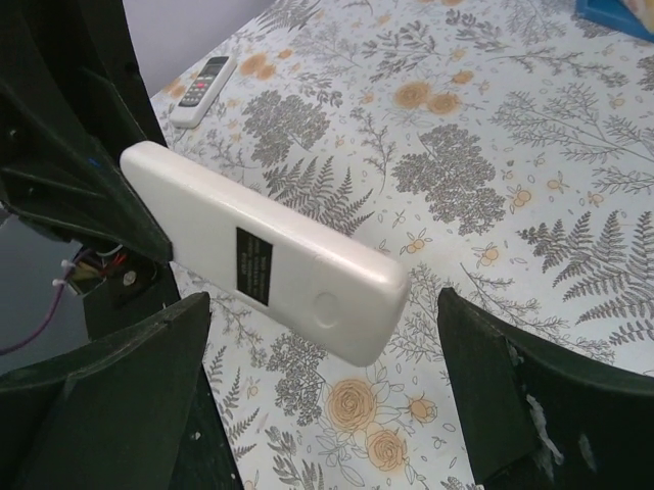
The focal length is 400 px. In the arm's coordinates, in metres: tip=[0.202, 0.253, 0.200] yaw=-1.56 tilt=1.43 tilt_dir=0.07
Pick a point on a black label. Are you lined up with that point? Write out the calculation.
Black label: pixel (252, 250)
Where the gripper would land if lowered straight down: (323, 301)
Offset right in the picture ≈ -0.023 m
Offset up in the picture ≈ 0.019 m
Picture right, in the arm's axes = (cos(yaw), sin(yaw)) = (cos(-1.56), sin(-1.56)) = (0.011, -1.000)
Picture up, in the arm's axes = (-sin(yaw), cos(yaw)) = (1.000, 0.011)
Move = offset right × picture right + offset up × picture up = -0.023 × (0.011, -1.000) + 0.019 × (1.000, 0.011) = (0.019, 0.023) m
Goal = tip + move = (0.202, 0.253) + (0.019, 0.023) = (0.221, 0.276) m
Distance to move = √(0.019² + 0.023²) = 0.030 m
Lined up (within 0.02 m)? 0.030 ≥ 0.02, so no
